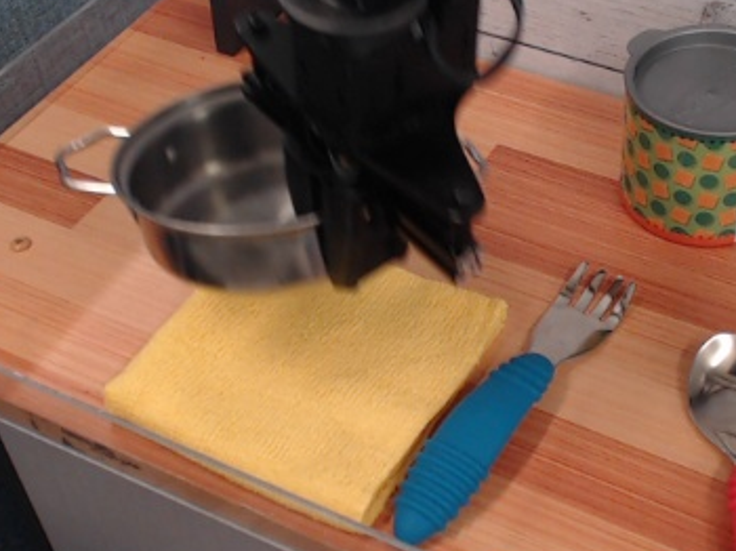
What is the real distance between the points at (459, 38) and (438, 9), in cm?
1.7
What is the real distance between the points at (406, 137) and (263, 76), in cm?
6.3
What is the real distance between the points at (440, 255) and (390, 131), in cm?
3.7
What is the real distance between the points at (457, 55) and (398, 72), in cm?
2.2
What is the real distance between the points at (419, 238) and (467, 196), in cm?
2.7
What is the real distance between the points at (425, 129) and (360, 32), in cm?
4.6
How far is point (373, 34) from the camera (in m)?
0.319
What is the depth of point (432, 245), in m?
0.359
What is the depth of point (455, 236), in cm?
35.2
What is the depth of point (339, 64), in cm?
33.3
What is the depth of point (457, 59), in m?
0.359
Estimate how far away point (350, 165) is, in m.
0.374
